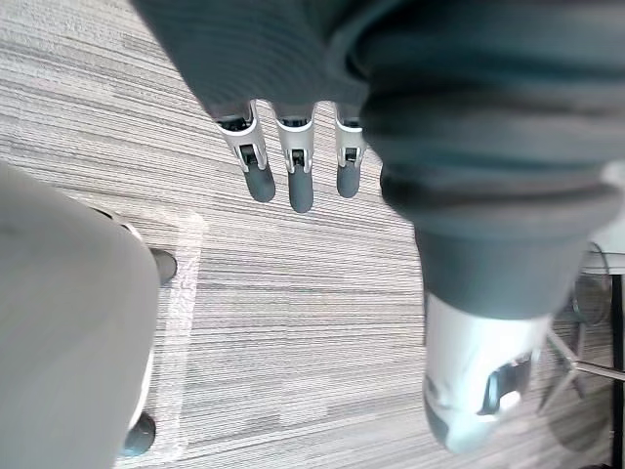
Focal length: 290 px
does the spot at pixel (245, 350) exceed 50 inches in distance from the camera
No
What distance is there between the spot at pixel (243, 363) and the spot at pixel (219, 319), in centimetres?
About 9.7 centimetres
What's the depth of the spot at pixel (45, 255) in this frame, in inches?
About 5.7 inches
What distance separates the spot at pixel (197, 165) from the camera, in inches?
About 19.3 inches
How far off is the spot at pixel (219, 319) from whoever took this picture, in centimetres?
About 51.1 centimetres
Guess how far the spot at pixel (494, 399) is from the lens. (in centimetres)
About 6.3 centimetres
